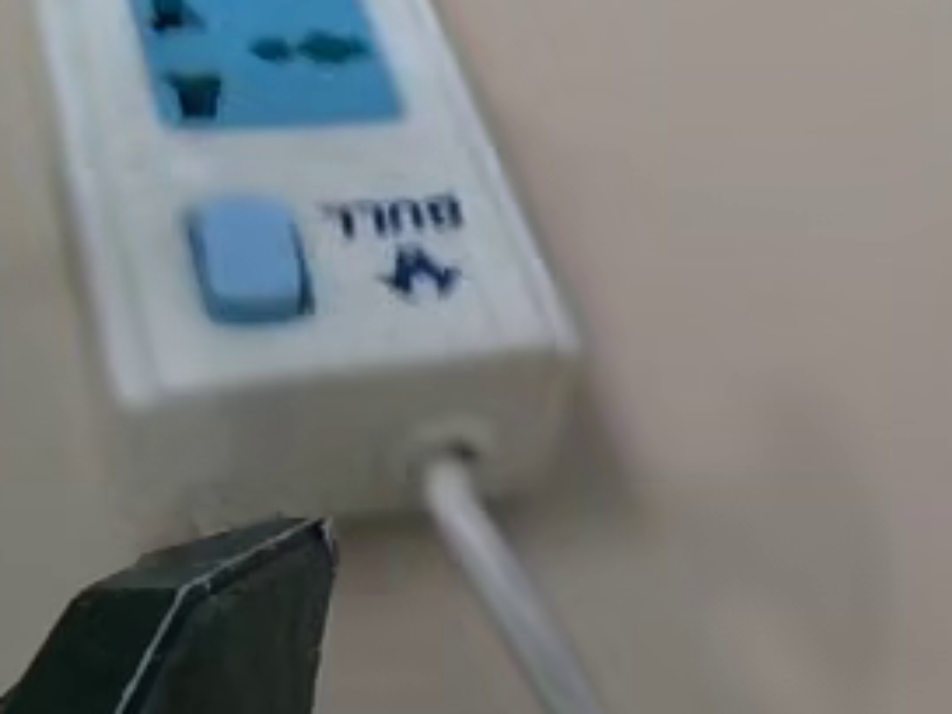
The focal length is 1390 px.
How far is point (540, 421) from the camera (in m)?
0.20
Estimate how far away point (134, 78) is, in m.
0.20
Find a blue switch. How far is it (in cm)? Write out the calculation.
Location: (243, 243)
Edge pixels: (198, 270), (301, 249)
Size in the image = √((301 - 198)² + (270 - 249)²) = 105 px
True size ≈ 1.4 cm
Distance from the camera = focal length × true size / size in the image = 1390 × 1.4 / 105 = 18.5 cm
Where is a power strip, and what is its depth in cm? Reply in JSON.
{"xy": [323, 295], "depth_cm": 18.6}
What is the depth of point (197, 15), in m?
0.21
